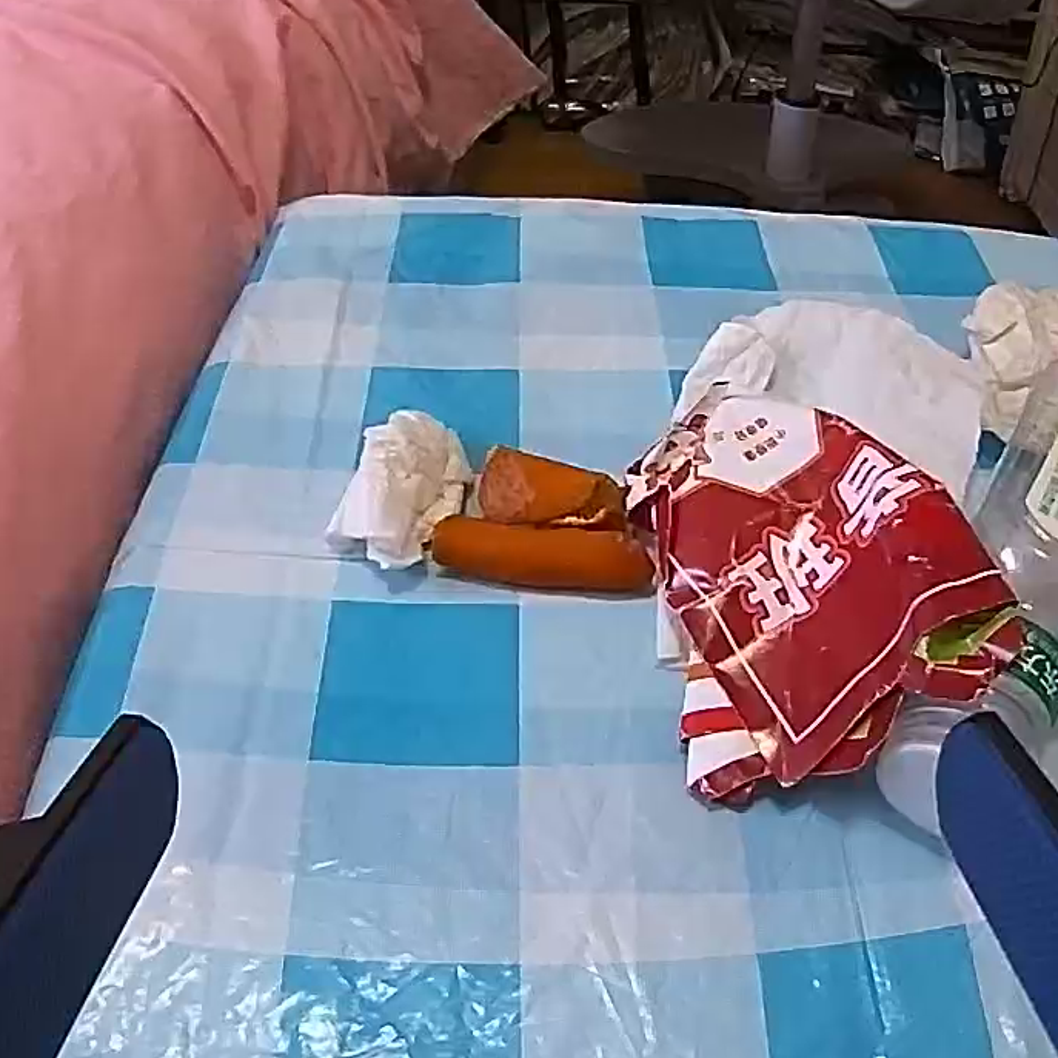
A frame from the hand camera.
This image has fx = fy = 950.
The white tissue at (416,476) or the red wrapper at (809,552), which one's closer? The red wrapper.
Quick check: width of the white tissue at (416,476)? 3.4 cm.
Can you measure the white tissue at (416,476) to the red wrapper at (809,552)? 12.2 cm.
